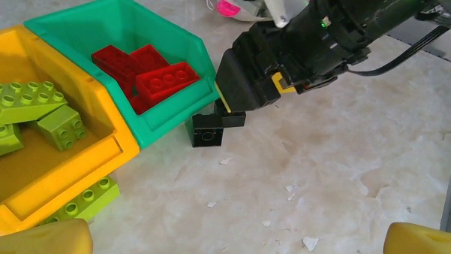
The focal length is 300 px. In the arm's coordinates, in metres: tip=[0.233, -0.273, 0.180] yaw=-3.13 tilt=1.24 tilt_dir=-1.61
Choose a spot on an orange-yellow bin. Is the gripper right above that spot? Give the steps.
Orange-yellow bin: pixel (42, 178)
Where the gripper would land: below the picture
Error right in the picture ≈ -0.135 m
Error up in the picture ≈ 0.089 m
Picture right, in the arm's axes = (cos(yaw), sin(yaw)) = (cos(-3.13), sin(-3.13)) = (-1.000, -0.012)
Picture up, in the arm's axes = (-sin(yaw), cos(yaw)) = (0.012, -1.000)
Move = error right × picture right + error up × picture up = -0.135 × (-1.000, -0.012) + 0.089 × (0.012, -1.000) = (0.136, -0.087) m
Target = tip + move = (0.233, -0.273) + (0.136, -0.087) = (0.369, -0.360) m
Distance to move = √(0.136² + (-0.087)²) = 0.161 m
Lined up (within 0.02 m)? 0.161 ≥ 0.02, so no
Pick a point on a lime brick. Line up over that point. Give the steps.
Lime brick: pixel (27, 101)
Where the gripper would land: below the picture
Error right in the picture ≈ -0.173 m
Error up in the picture ≈ 0.156 m
Picture right, in the arm's axes = (cos(yaw), sin(yaw)) = (cos(-3.13), sin(-3.13)) = (-1.000, -0.012)
Picture up, in the arm's axes = (-sin(yaw), cos(yaw)) = (0.012, -1.000)
Move = error right × picture right + error up × picture up = -0.173 × (-1.000, -0.012) + 0.156 × (0.012, -1.000) = (0.175, -0.154) m
Target = tip + move = (0.233, -0.273) + (0.175, -0.154) = (0.408, -0.427) m
Distance to move = √(0.175² + (-0.154)²) = 0.233 m
Lined up already (within 0.02 m)? 0.233 ≥ 0.02, so no
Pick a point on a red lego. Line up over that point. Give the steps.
Red lego: pixel (155, 85)
Where the gripper would land: below the picture
Error right in the picture ≈ -0.072 m
Error up in the picture ≈ 0.215 m
Picture right, in the arm's axes = (cos(yaw), sin(yaw)) = (cos(-3.13), sin(-3.13)) = (-1.000, -0.012)
Picture up, in the arm's axes = (-sin(yaw), cos(yaw)) = (0.012, -1.000)
Move = error right × picture right + error up × picture up = -0.072 × (-1.000, -0.012) + 0.215 × (0.012, -1.000) = (0.075, -0.214) m
Target = tip + move = (0.233, -0.273) + (0.075, -0.214) = (0.308, -0.487) m
Distance to move = √(0.075² + (-0.214)²) = 0.227 m
Lined up already (within 0.02 m)? 0.227 ≥ 0.02, so no
